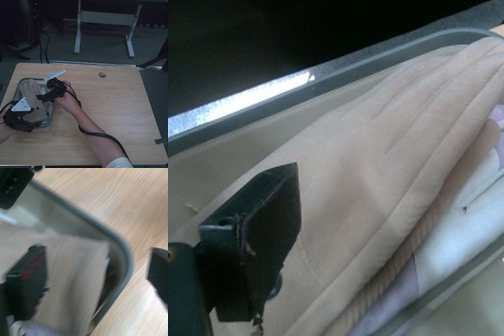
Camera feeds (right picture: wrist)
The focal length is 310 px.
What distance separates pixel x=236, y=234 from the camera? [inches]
3 inches
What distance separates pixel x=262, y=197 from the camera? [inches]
3 inches
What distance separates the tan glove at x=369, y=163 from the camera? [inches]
6 inches
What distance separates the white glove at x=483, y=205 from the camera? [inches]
6 inches
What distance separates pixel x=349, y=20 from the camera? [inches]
42 inches
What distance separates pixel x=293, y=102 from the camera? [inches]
9 inches
